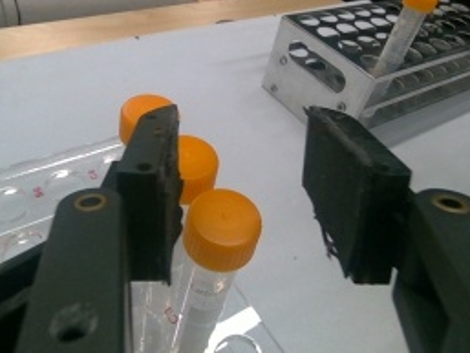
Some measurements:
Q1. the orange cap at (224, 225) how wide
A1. 0.8 inches

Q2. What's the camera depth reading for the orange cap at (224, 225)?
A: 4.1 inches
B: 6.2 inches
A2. A

